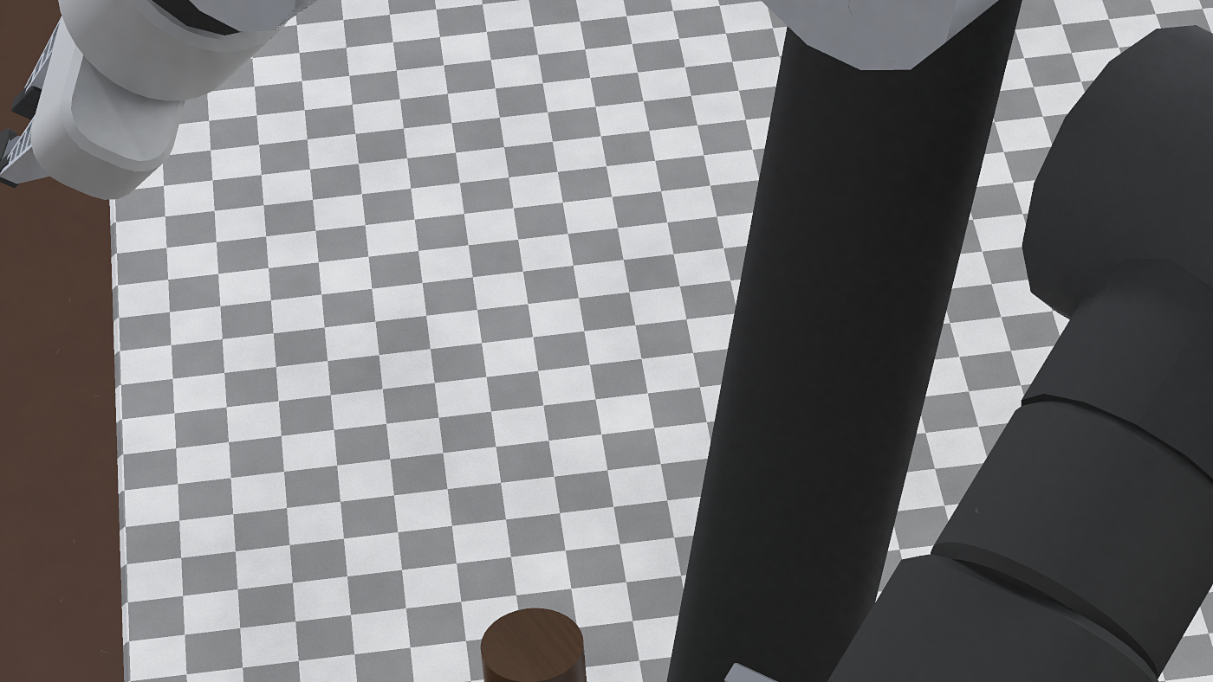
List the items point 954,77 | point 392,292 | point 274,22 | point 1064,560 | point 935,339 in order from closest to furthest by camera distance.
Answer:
point 1064,560 → point 954,77 → point 935,339 → point 274,22 → point 392,292

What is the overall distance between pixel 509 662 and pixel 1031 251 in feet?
0.729

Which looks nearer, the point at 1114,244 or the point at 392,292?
the point at 1114,244

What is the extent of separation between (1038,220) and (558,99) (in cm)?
84.1

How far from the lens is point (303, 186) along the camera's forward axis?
1.802m

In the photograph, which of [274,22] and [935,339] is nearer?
[935,339]

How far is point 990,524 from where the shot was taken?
0.968 meters

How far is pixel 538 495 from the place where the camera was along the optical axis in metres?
1.640

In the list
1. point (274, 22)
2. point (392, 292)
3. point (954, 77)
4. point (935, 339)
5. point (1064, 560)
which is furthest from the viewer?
point (392, 292)

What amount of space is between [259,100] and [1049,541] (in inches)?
37.23

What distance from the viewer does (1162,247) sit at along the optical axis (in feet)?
3.238

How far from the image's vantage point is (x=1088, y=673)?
3.113 feet

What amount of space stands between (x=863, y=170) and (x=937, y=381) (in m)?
0.600

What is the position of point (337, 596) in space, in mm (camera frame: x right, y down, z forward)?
(-108, 103, 1602)

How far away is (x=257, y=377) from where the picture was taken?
170.5cm

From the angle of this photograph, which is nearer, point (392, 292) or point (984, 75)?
point (984, 75)

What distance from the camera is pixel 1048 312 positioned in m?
1.708

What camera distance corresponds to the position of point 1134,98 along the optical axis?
1002mm

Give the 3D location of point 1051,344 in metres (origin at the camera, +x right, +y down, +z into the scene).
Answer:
(0.189, 0.001, 1.693)

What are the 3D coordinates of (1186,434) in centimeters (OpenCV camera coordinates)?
(14.1, 2.3, 96.8)

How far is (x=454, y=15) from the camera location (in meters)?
1.893

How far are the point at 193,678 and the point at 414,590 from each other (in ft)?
0.318
